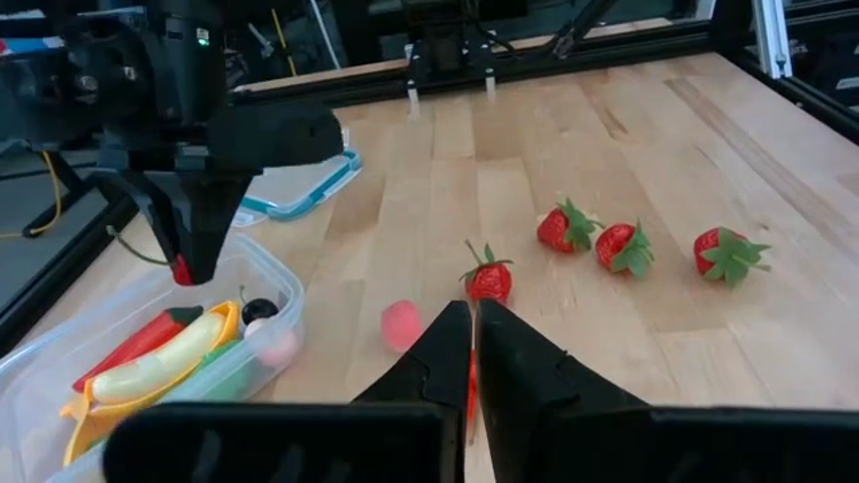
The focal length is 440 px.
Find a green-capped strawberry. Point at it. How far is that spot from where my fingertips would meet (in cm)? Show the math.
Where the fingertips would meet: pixel (473, 322), depth ≈ 11.0 cm
Green-capped strawberry: pixel (624, 254), depth ≈ 28.6 cm
Forward = object depth - fingertip depth = 28.6 - 11.0 = 17.6 cm
Right of the fingertips ≈ 11.6 cm
Down from the fingertips ≈ -1.4 cm
Distance = √(forward² + right² + down²) = √(17.6² + 11.6² + (-1.4)²) = 21.1 cm
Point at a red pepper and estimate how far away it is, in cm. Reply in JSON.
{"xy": [171, 321], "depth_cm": 29.4}
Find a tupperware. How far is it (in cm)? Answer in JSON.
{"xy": [40, 369], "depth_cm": 27.7}
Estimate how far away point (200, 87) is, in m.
0.219
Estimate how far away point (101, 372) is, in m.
0.277
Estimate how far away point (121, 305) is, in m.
0.314
